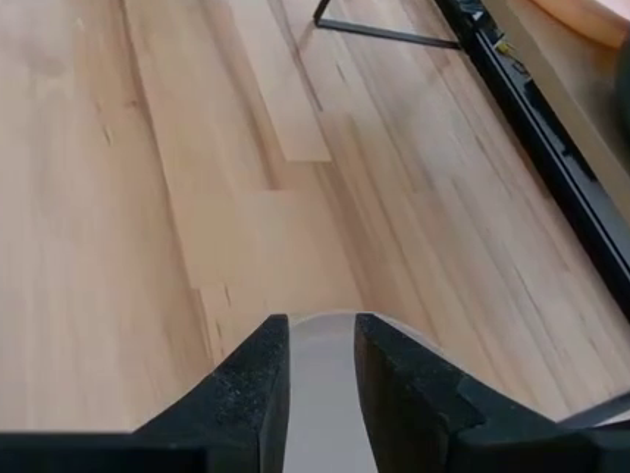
Q1. Quick one: depth of the surface at (618, 18) (m)? Just the number.
A1. 0.294

Q2. Which of the surface at (627, 9) and the surface at (174, 50) is the camera farther from?
A2. surface at (174, 50)

Q3. Distance of the surface at (292, 464) from the lens (m)? Just the number.
A3. 0.248

Q4. the camera and the surface at (188, 82) less than 0.2 m apart? (yes/no)
A4. No.

Q5. Judge whether the surface at (433, 224) lies more than 0.91 m away from the camera. (yes/no)
A5. No.

Q6. What's the z-distance of the surface at (378, 269) from the camera (m)? Just the number.
A6. 0.343

Q7. Could you tell me how far apart the surface at (292, 464) and the surface at (618, 18) really are (m)? Just the number.
A7. 0.317

